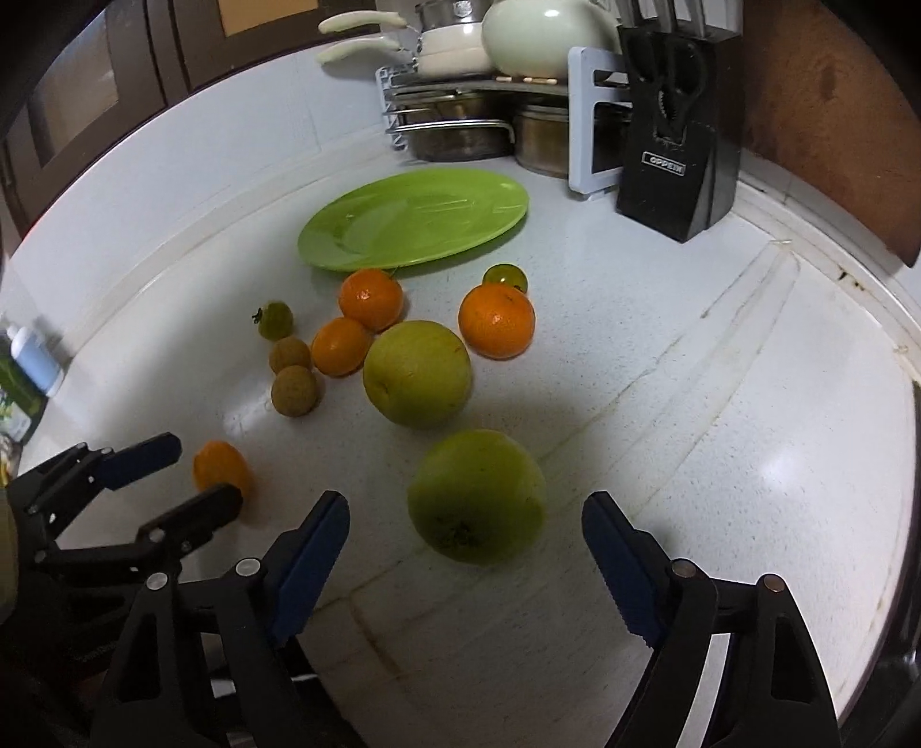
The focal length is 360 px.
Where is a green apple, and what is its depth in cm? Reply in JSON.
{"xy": [478, 492], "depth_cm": 10.7}
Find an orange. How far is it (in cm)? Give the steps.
Pixel: (497, 315)
Edge pixels: (458, 313), (534, 328)
Size in the image = sqrt((534 - 458)^2 + (328 - 313)^2) = 77 px
Physical size ≈ 4.1 cm
Depth = focal length * physical size / size in the image = 360 * 4.1 / 77 = 19.2 cm
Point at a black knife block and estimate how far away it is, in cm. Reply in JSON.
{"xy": [679, 178], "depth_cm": 22.5}
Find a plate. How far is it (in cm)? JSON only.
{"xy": [417, 216], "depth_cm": 31.5}
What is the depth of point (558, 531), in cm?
13.9
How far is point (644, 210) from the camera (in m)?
0.273
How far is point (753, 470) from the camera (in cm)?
13.9
